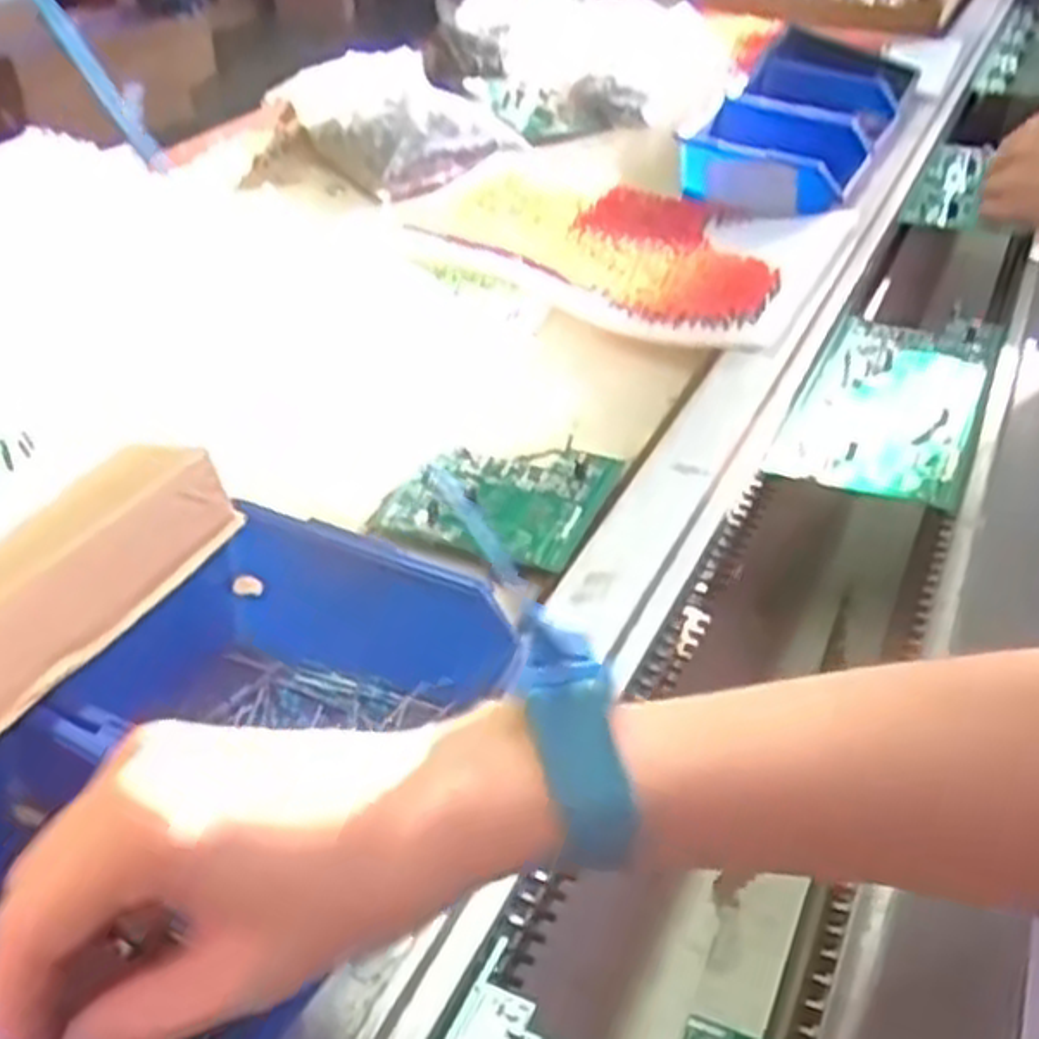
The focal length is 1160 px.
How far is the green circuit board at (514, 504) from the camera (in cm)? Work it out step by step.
Endpoints: (368, 528), (626, 464)
True size ~ 13.1 cm
Size in pixels = sqrt((626 - 368)**2 + (528 - 464)**2) = 266 px
Depth = focal length * true size / size in pixels = 1160 * 13.1 / 266 = 57.1 cm
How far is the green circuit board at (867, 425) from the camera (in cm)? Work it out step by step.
Endpoints: (796, 396), (974, 436)
True size ~ 10.1 cm
Size in pixels = sqrt((974 - 796)**2 + (436 - 396)**2) = 182 px
Depth = focal length * true size / size in pixels = 1160 * 10.1 / 182 = 64.4 cm
